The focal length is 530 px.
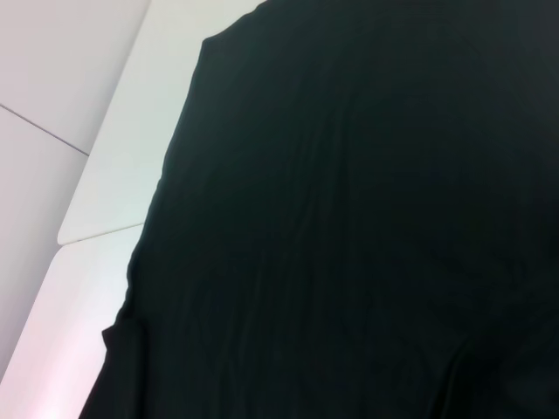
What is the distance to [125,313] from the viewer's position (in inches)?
22.40

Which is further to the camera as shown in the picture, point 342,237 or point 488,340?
point 342,237

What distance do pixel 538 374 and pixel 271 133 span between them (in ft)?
1.14

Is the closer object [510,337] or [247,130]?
[510,337]

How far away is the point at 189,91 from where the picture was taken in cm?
72.8

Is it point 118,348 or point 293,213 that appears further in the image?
point 118,348

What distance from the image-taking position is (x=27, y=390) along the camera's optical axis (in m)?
0.67

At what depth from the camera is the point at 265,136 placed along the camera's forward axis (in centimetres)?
54.6

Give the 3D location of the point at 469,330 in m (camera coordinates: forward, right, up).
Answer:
(0.306, 0.106, -0.069)

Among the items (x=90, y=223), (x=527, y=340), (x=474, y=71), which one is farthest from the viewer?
(x=90, y=223)

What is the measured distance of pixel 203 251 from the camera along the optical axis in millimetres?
531

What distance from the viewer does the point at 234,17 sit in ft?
2.42

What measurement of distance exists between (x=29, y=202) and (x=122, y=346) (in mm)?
419

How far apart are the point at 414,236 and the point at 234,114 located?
318 mm

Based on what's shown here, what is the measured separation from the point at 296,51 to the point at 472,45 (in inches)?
8.71

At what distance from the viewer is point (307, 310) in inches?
15.77

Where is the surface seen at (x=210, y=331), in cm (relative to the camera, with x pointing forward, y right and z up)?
(46.6, -6.5, -10.6)

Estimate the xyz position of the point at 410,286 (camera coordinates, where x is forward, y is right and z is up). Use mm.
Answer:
(347, 82, -50)

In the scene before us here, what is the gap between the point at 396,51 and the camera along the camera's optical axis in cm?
46.6

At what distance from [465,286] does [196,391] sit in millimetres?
244

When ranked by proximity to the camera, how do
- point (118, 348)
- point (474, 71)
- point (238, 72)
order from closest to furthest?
point (474, 71)
point (118, 348)
point (238, 72)

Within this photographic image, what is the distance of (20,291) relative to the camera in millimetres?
822

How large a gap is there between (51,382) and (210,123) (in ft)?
1.19
